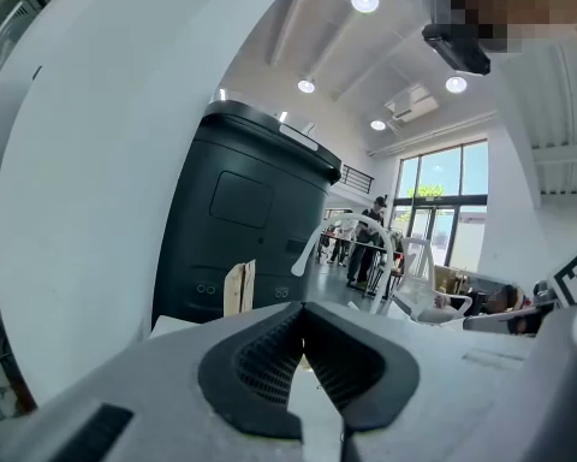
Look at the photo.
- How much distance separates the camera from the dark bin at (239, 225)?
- 47.7 cm
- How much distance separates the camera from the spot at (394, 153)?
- 550.8 cm
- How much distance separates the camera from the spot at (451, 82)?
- 237.5 cm
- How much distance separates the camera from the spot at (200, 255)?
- 44.5 cm
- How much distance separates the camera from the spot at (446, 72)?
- 251.6 cm
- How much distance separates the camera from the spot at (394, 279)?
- 261.0 cm
